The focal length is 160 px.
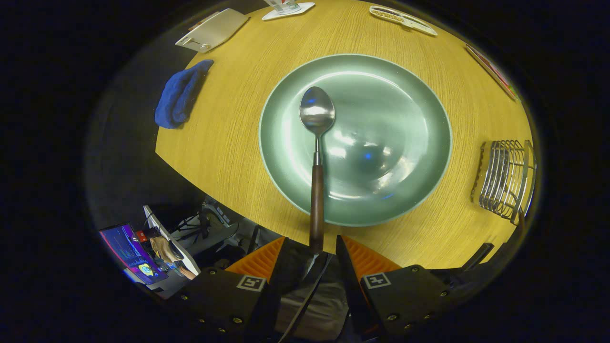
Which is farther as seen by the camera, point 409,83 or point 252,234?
point 252,234

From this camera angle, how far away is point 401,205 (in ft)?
0.462

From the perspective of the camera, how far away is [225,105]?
21.8 cm

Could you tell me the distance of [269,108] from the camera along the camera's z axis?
16.5cm

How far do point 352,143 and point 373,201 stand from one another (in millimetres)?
79

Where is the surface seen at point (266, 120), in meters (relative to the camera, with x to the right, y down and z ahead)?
(-0.050, -0.078, 0.169)

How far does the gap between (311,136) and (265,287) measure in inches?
6.79

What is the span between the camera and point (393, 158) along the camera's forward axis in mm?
155

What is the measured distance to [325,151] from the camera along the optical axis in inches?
6.96

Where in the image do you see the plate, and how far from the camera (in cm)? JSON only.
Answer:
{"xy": [286, 157], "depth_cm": 18.6}

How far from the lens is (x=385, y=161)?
158 mm

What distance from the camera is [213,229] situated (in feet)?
4.422

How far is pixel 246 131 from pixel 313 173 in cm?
13.3

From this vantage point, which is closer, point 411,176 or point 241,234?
point 411,176

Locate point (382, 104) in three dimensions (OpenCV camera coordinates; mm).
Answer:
(84, -97, 147)

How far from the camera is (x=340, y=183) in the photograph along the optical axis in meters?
0.177

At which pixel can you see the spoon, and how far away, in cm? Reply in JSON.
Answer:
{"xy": [316, 157], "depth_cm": 16.1}

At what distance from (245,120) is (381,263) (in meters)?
0.255
